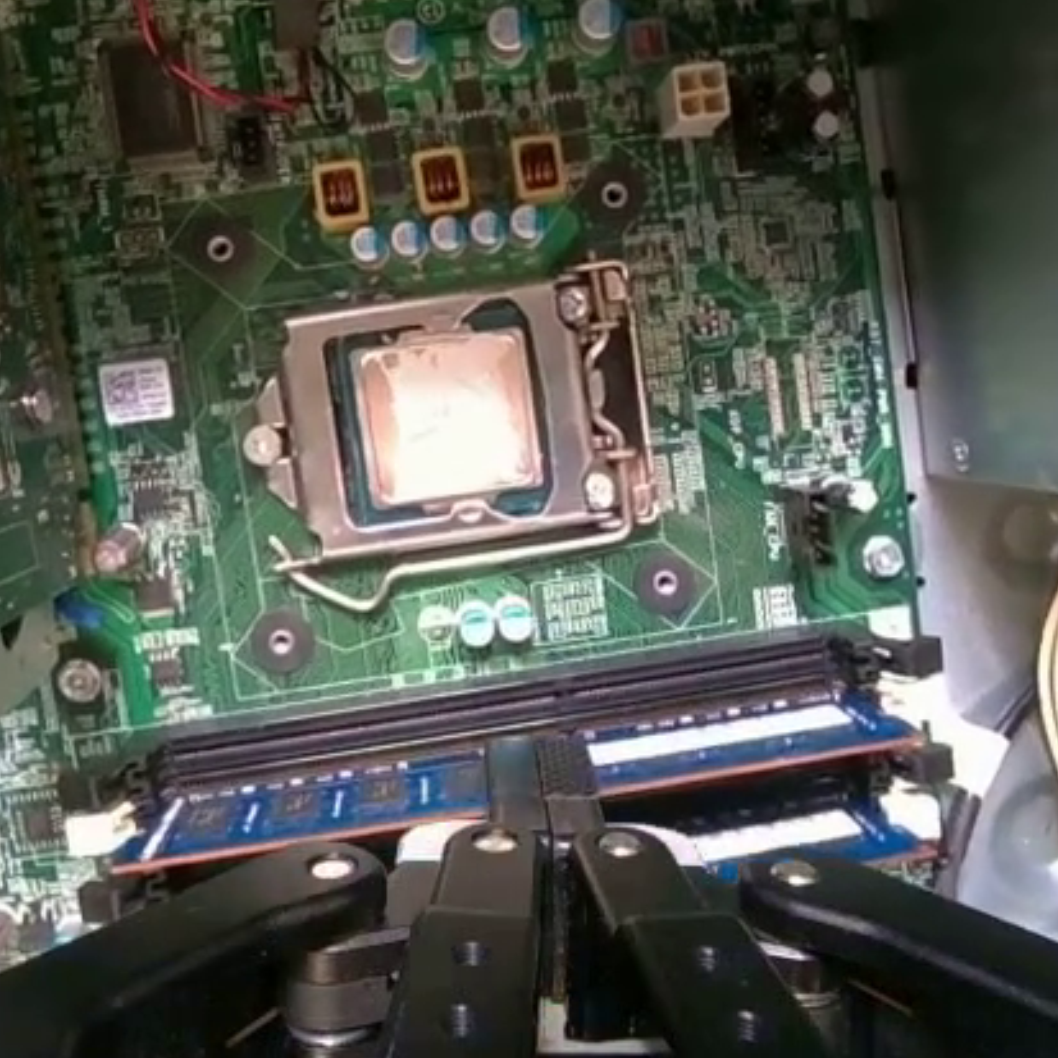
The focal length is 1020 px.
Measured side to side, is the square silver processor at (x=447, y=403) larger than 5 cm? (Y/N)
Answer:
N
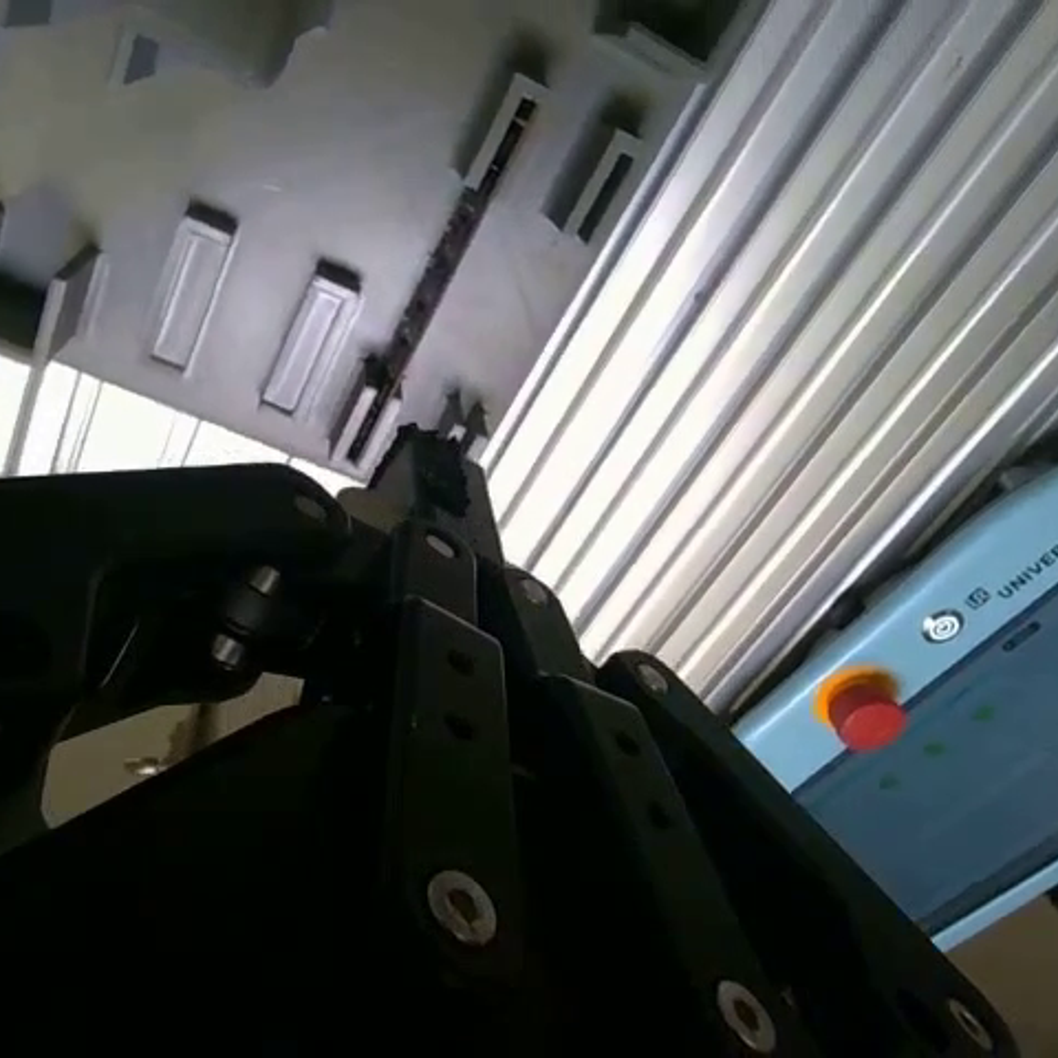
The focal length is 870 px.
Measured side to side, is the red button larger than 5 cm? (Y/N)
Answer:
N
